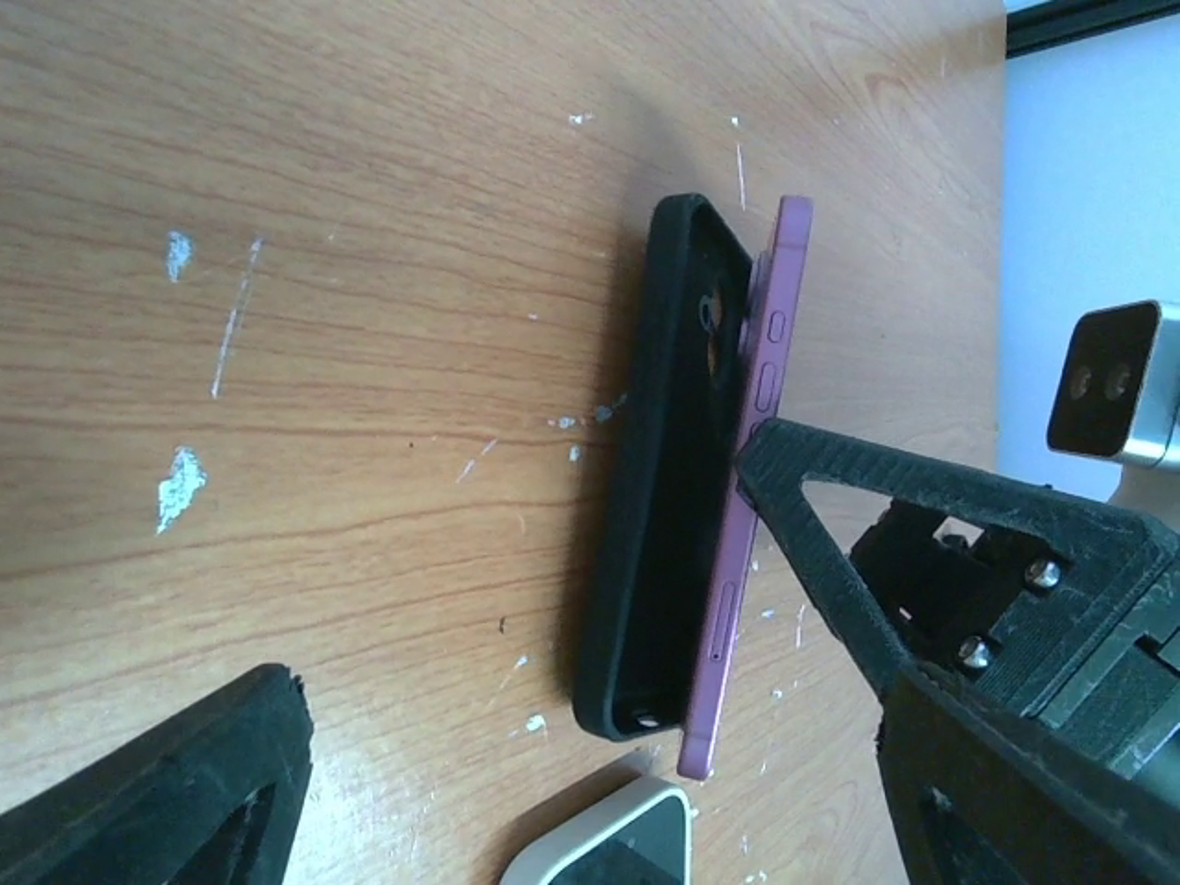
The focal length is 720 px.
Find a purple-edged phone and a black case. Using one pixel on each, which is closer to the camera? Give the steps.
Purple-edged phone: pixel (777, 277), depth ≈ 16.9 cm
Black case: pixel (646, 613), depth ≈ 20.6 cm
Comparison: 16.9 < 20.6
Closer to the camera: purple-edged phone
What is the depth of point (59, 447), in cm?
10.5
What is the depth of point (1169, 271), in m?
0.599
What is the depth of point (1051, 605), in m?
0.141
